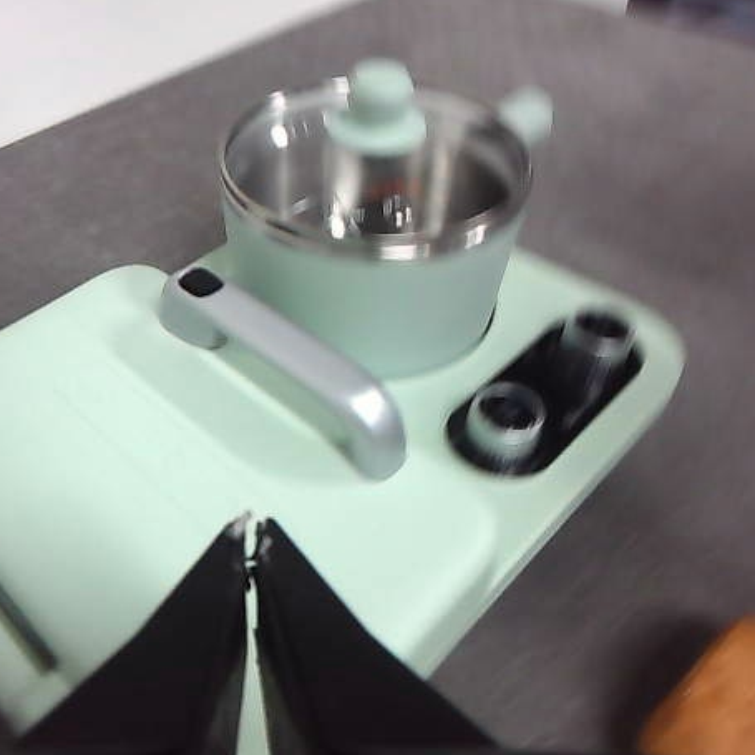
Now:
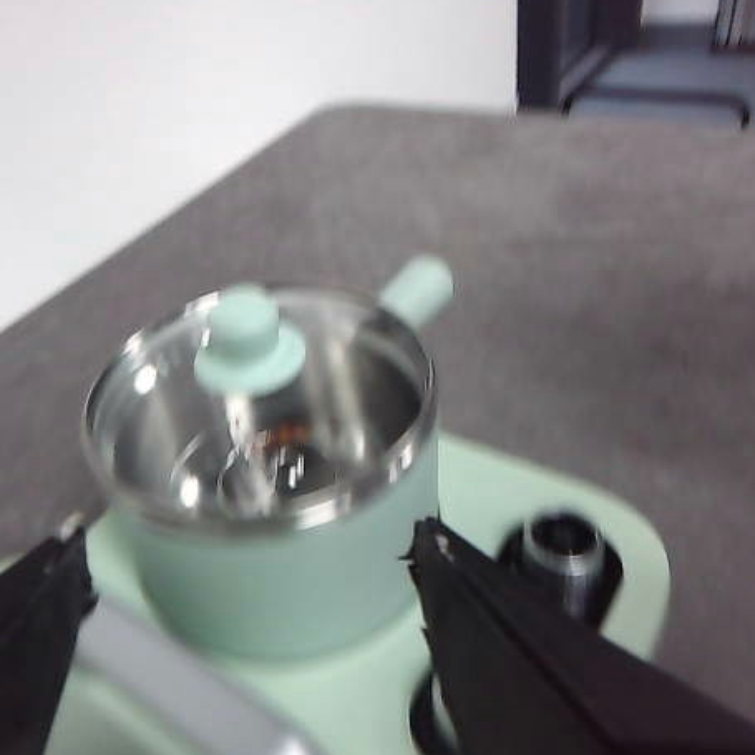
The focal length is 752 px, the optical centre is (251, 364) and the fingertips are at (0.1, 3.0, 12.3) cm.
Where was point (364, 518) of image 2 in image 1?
[440, 268]
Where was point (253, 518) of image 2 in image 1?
[353, 244]
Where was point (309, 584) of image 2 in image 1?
[386, 311]
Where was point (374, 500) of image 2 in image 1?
[449, 256]
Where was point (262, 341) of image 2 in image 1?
[394, 109]
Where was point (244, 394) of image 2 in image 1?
[365, 151]
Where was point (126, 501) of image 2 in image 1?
[255, 213]
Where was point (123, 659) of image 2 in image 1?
[244, 322]
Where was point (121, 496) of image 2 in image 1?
[251, 209]
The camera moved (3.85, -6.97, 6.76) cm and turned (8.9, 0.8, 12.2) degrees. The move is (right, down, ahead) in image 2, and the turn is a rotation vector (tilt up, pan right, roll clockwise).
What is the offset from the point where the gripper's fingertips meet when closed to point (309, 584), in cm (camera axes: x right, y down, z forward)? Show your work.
Match in image 1: (386, 311)
Lens distortion: small
Corrected for the turn = (386, 311) rotated by (-8.9, -0.8, -12.2) degrees = (373, 401)
Disparity in y = 401 - 584 = -183 px
Pixels from centre = 401 - 364 = 37 px
Depth = (focal length × move down - pixels from centre × move ahead) / disparity = (752 × (-6.97) - 37 × 6.76) / (-183) = (-5241.44 - 250.12) / (-183) = -5491.56 / (-183) = 30.0 cm
Right of the camera = (x - centre x) × depth / focal length = (309 - 251) × 30.0 / 752 = 2.3 cm
Down from the camera = (y - centre y) × depth / focal length = (584 - 364) × 30.0 / 752 = 8.8 cm
Offset = (right, down, depth) - fingertips = (2.3, 8.8, 30.0) - (0.1, 3.0, 12.3) = (2.2, 5.8, 17.7) cm
Between the fingers? no
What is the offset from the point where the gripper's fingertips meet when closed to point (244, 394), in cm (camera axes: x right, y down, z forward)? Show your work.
Match in image 1: (365, 151)
Lens distortion: small
Corrected for the turn = (365, 151) rotated by (-8.9, -0.8, -12.2) degrees = (317, 255)
Disparity in y = 255 - 394 = -139 px
Pixels from centre = 255 - 364 = -109 px
Depth = (focal length × move down - pixels from centre × move ahead) / disparity = (752 × (-6.97) - (-109) × 6.76) / (-139) = (-5241.44 - (-736.84)) / (-139) = -4504.6 / (-139) = 32.4 cm
Right of the camera = (x - centre x) × depth / focal length = (244 - 251) × 32.4 / 752 = -0.3 cm
Down from the camera = (y - centre y) × depth / focal length = (394 - 364) × 32.4 / 752 = 1.3 cm
Offset = (right, down, depth) - fingertips = (-0.3, 1.3, 32.4) - (0.1, 3.0, 12.3) = (-0.4, -1.7, 20.1) cm
Between the fingers? no
